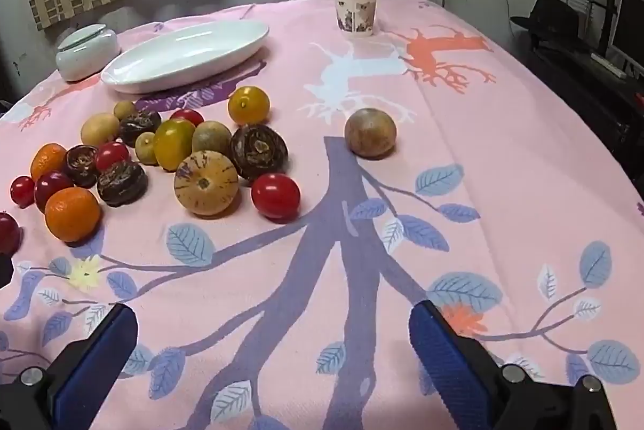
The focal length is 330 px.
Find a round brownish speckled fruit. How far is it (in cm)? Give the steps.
Pixel: (205, 177)
Edges: (206, 150), (206, 216)
Size in pixels = 216 - 150 = 66 px
True size ≈ 4.2 cm
Distance = focal length × true size / size in pixels = 330 × 4.2 / 66 = 21.0 cm
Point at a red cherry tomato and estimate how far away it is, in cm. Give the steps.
Pixel: (273, 192)
Edges: (251, 196), (300, 196)
Size in pixels = 300 - 251 = 49 px
True size ≈ 3.0 cm
Distance = focal length × true size / size in pixels = 330 × 3.0 / 49 = 20.2 cm
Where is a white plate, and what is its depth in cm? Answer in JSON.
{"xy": [176, 59], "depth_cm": 46.9}
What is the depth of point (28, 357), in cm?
14.9
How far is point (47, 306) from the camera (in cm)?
16.5
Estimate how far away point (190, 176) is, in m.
0.200
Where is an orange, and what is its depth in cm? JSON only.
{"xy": [72, 211], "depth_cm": 20.5}
